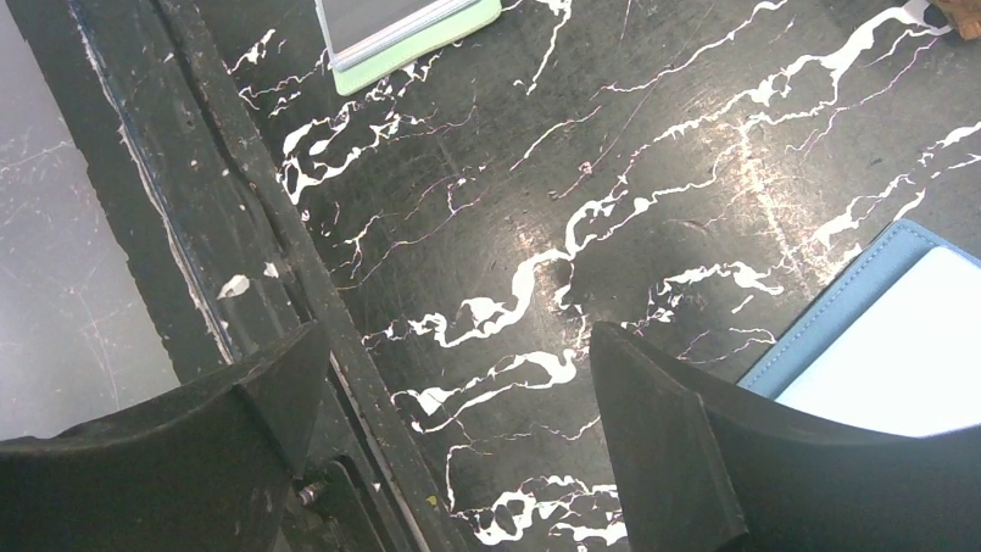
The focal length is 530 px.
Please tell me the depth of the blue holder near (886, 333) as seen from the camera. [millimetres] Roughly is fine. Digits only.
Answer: 208
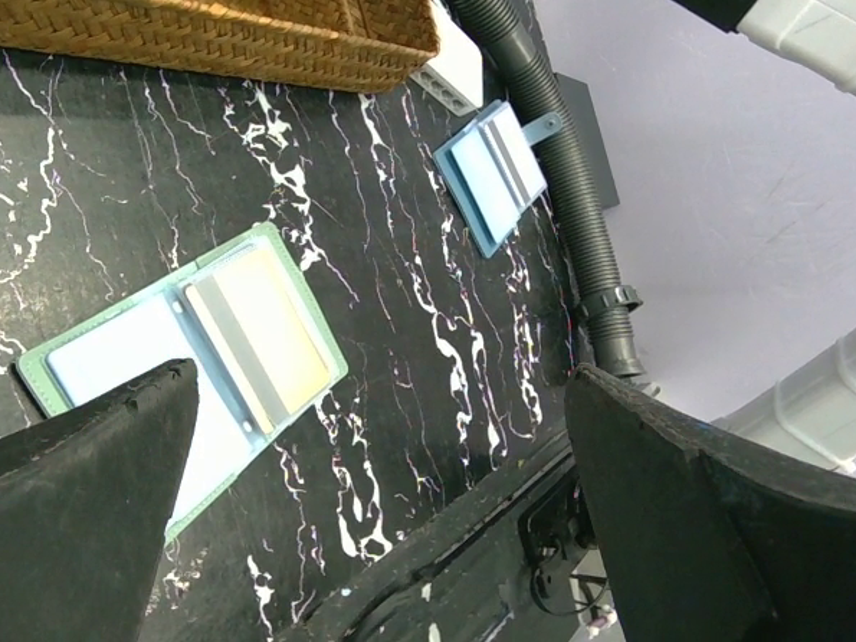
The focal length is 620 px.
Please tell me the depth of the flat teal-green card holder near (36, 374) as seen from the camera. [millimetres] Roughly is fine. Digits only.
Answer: 253
